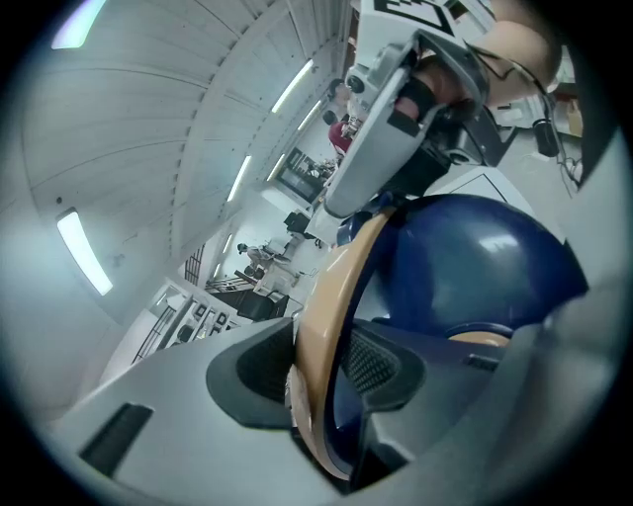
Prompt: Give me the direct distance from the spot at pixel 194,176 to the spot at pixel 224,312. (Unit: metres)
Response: 2.542 m.

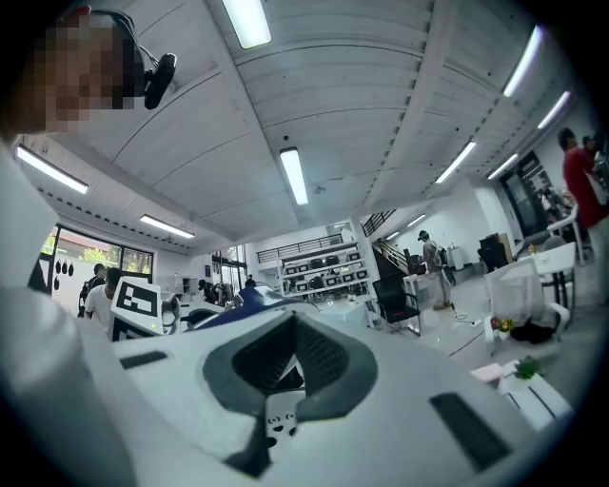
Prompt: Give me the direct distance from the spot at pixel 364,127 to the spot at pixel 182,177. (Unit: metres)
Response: 2.595 m.

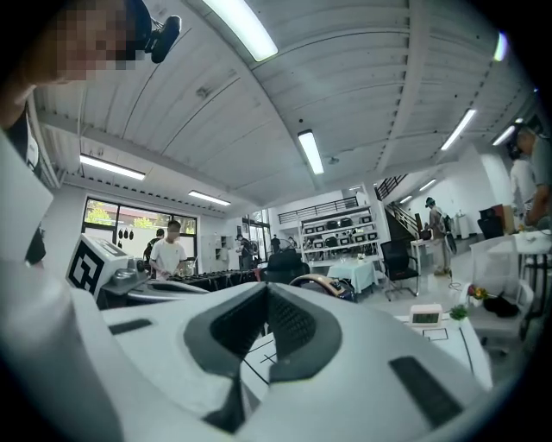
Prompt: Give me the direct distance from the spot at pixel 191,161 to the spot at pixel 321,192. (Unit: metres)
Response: 3.380 m.

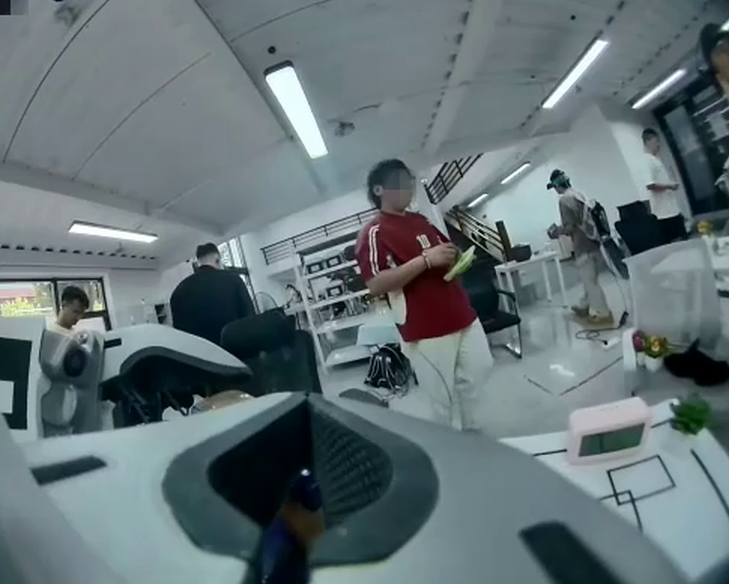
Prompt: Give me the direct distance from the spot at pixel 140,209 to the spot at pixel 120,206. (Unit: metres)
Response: 0.278 m.

